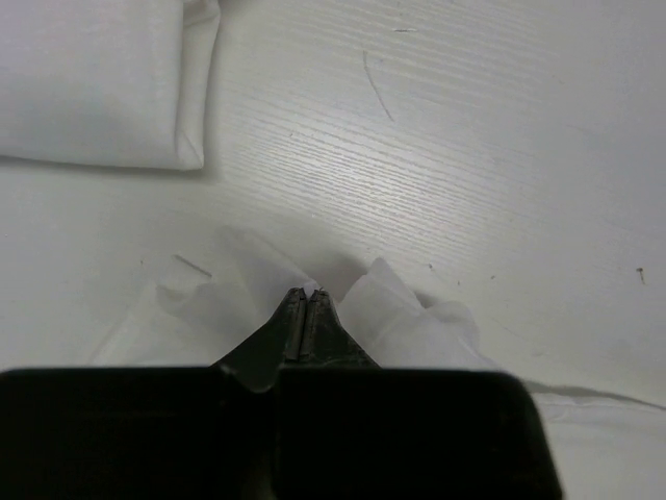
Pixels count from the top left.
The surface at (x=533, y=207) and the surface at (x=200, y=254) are 19.0 centimeters apart.
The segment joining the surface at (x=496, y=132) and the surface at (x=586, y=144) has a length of 5.3 centimeters.
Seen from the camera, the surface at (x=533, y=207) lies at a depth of 23.2 centimeters.
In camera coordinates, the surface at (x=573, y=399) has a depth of 24.4 centimeters.
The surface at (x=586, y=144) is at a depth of 22.9 centimeters.
